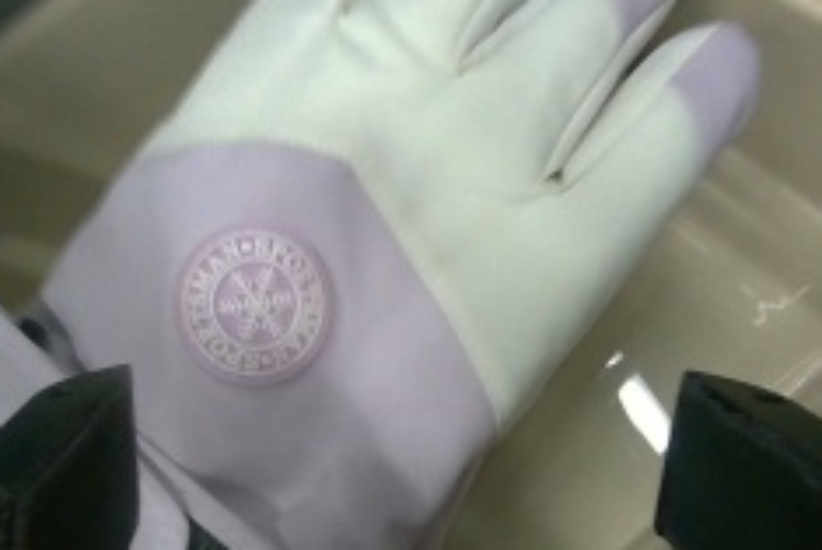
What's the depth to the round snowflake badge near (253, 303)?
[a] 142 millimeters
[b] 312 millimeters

a

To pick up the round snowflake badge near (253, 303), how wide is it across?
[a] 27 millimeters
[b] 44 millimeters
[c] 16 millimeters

a

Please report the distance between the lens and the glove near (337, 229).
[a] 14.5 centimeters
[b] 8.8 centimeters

a

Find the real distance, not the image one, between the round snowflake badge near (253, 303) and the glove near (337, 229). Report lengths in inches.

0.8 inches.

